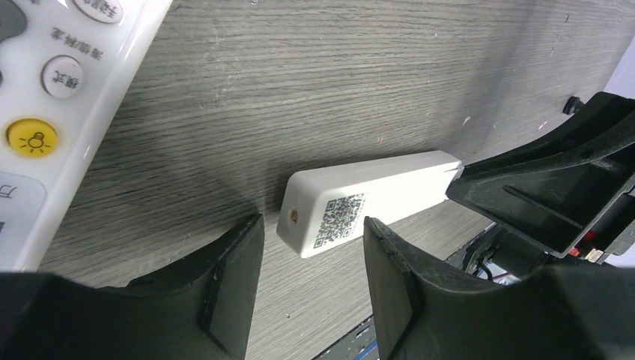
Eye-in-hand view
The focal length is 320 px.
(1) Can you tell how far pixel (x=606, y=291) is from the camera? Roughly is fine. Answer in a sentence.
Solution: Along the camera's viewing axis, pixel (x=606, y=291) is 3 cm out.
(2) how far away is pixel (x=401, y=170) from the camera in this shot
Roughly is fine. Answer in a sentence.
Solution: In camera coordinates, pixel (x=401, y=170) has a depth of 18 cm.
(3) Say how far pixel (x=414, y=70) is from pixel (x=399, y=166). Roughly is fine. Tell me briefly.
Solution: Straight-line distance, pixel (x=414, y=70) to pixel (x=399, y=166): 5 cm.
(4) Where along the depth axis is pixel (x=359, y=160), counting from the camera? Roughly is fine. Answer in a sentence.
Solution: The estimated depth of pixel (x=359, y=160) from the camera is 18 cm.
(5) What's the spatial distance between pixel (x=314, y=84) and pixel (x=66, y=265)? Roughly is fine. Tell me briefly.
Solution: Straight-line distance, pixel (x=314, y=84) to pixel (x=66, y=265): 11 cm.
